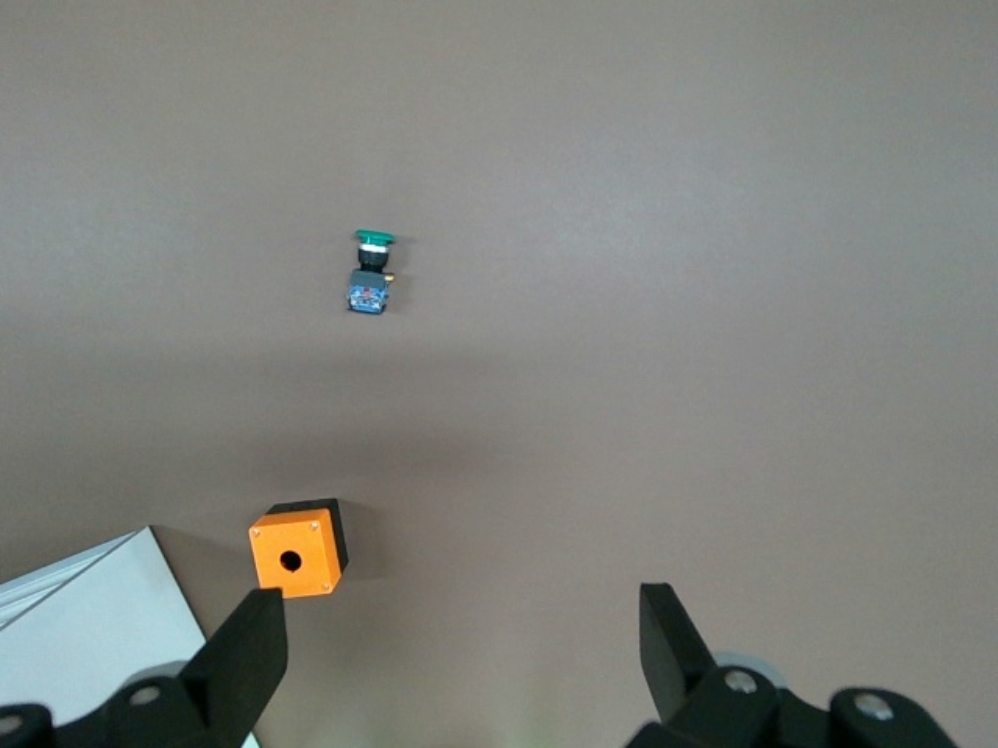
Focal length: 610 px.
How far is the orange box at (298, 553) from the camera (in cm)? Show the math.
Real size ≈ 9.4 cm
Edges: (293, 504), (304, 595)
Apparent size = √((304 − 293)² + (595 − 504)²) = 92 px
Distance from the camera = focal length × real size / apparent size = 610 × 9.4 / 92 = 62.3 cm
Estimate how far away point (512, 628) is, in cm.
67.3
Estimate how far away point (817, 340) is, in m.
0.613
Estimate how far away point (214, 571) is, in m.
0.666
